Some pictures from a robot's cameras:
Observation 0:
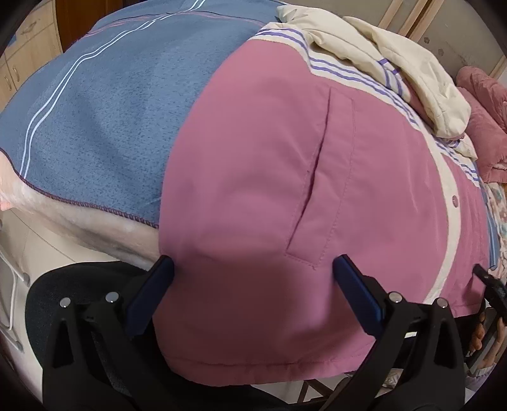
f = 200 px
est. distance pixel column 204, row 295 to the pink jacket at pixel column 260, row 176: 0.07 m.
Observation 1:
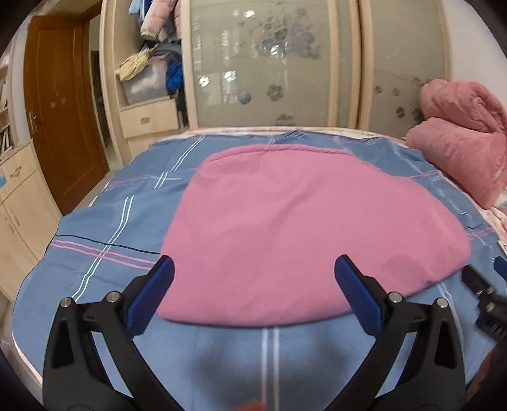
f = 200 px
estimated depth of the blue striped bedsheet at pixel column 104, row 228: 0.32 m.
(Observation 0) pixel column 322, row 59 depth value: 0.16 m.
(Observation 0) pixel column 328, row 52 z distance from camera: 0.17 m.
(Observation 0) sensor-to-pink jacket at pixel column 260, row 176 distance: 0.10 m.
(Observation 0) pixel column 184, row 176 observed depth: 0.09 m.
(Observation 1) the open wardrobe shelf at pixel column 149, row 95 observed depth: 0.92 m.
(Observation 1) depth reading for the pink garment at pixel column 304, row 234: 0.23 m.
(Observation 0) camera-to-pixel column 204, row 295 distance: 0.09 m.
